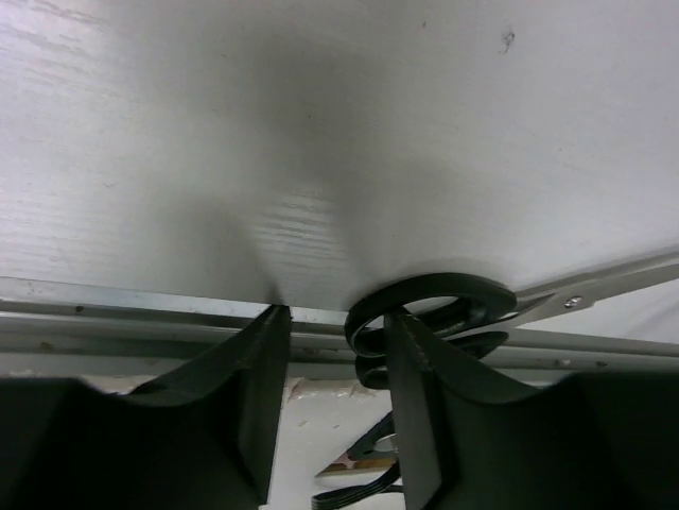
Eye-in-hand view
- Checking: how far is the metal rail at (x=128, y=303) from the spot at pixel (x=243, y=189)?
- Roughly 2.2 inches.
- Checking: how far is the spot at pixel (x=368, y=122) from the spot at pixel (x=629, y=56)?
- Roughly 2.4 inches.
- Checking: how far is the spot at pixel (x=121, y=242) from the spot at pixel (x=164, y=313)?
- Roughly 1.5 inches.
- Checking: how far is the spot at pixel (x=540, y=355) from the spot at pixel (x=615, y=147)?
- Roughly 5.3 inches.
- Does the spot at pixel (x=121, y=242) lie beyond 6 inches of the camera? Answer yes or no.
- No.
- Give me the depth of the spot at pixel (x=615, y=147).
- About 4.4 inches.
